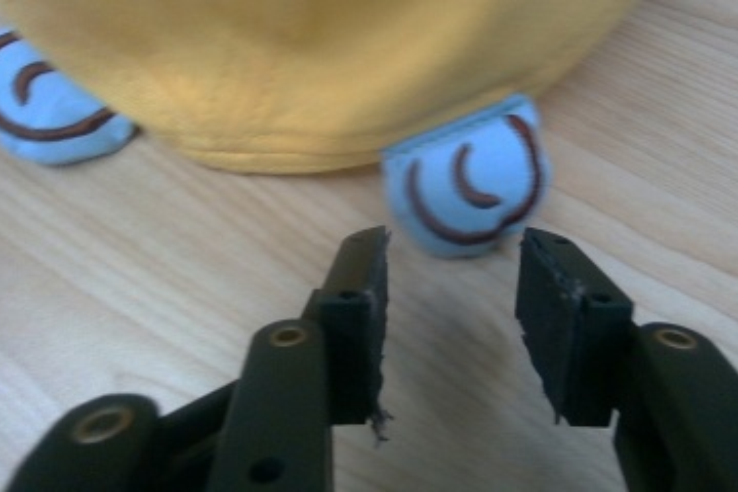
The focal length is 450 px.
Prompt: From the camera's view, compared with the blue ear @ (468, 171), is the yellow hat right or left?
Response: left

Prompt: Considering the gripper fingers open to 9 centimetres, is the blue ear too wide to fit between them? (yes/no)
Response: no

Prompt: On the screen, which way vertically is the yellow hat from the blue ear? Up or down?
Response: up

